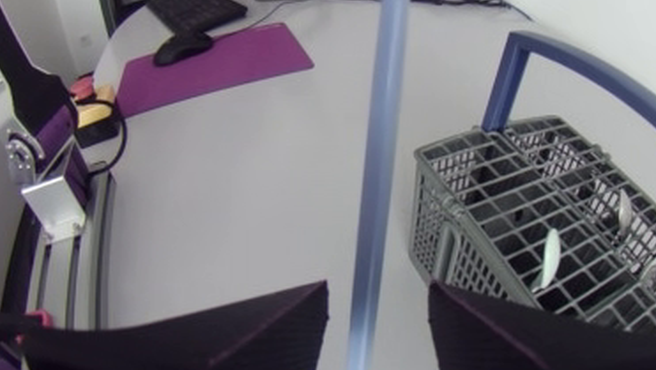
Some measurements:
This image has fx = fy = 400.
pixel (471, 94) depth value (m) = 0.564
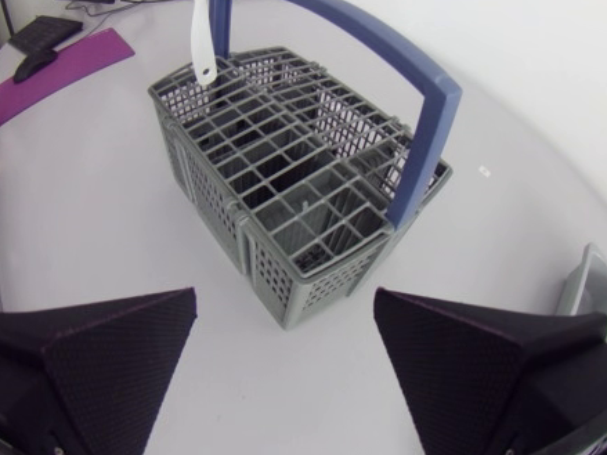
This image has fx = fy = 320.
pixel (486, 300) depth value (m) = 0.292
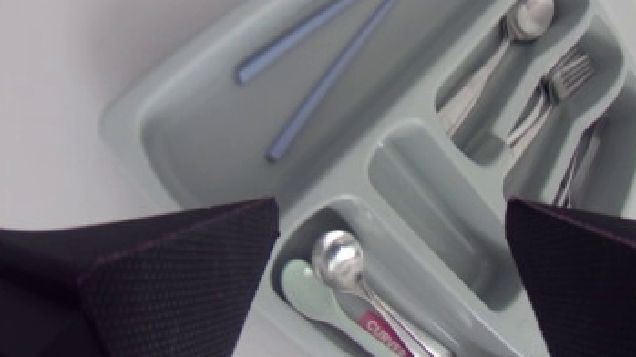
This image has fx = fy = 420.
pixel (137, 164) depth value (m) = 0.160
